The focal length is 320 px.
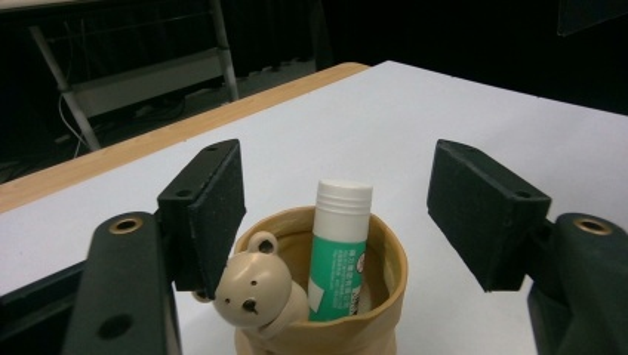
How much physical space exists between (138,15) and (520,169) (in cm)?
195.0

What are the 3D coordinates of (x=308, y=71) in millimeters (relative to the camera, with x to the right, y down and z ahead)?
(-39, -789, 2383)

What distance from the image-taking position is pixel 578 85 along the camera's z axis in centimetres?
66.5

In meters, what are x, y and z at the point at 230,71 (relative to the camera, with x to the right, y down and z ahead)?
(-0.451, -0.573, 1.728)

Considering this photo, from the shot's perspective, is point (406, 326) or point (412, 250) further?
point (412, 250)

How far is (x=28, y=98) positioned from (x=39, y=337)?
1725 mm

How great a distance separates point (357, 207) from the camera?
0.142 m

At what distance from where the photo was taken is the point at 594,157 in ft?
1.061

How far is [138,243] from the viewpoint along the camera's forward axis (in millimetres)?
66

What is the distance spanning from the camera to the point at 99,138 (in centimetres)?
172.4

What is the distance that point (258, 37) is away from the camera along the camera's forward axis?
2269 mm

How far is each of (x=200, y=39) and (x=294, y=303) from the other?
2130 mm

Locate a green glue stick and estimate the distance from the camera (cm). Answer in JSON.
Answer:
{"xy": [336, 256], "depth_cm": 14.3}

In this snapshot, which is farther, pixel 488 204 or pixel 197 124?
pixel 197 124

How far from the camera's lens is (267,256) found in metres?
0.111

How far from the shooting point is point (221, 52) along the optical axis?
1678 mm

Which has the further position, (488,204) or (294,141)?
(294,141)

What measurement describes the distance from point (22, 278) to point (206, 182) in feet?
0.821

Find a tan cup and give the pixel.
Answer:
(371, 311)
